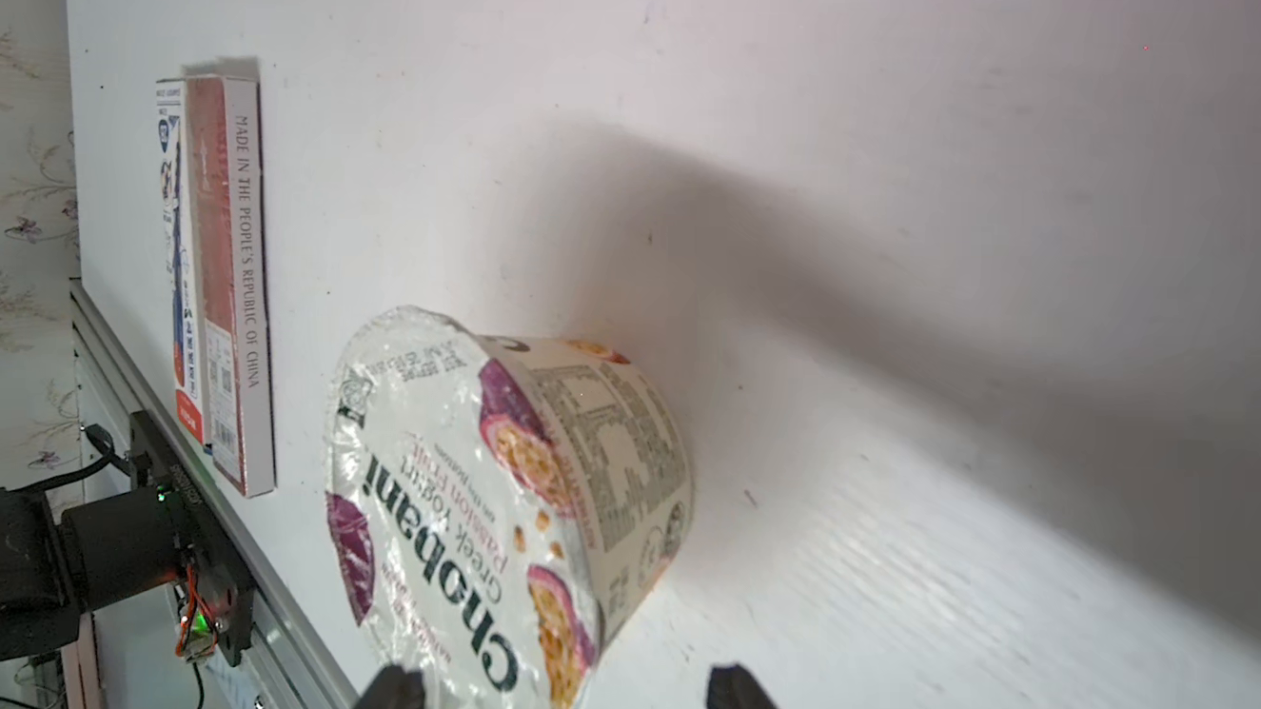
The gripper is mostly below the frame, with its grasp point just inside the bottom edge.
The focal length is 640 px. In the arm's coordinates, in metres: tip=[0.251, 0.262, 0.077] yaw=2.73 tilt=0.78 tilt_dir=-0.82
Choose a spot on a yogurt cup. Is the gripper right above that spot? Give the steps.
Yogurt cup: at (509, 464)
Spot straight below the gripper: (595, 667)
Offset right in the image ~ -0.020 m
Offset up in the image ~ 0.026 m
Image right, in the arm's axes = (cos(yaw), sin(yaw)) = (cos(2.73), sin(2.73)) = (-0.916, 0.400)
Image up, in the arm's axes = (-sin(yaw), cos(yaw)) = (-0.400, -0.916)
Move = offset right * image right + offset up * image up = -0.020 * (-0.916, 0.400) + 0.026 * (-0.400, -0.916) = (0.008, -0.032) m
Goal = tip + move = (0.251, 0.262) + (0.008, -0.032) = (0.259, 0.230) m
Length of the move = sqrt(0.008**2 + (-0.032)**2) = 0.033 m
Lined up (within 0.02 m)? 0.033 >= 0.02, so no
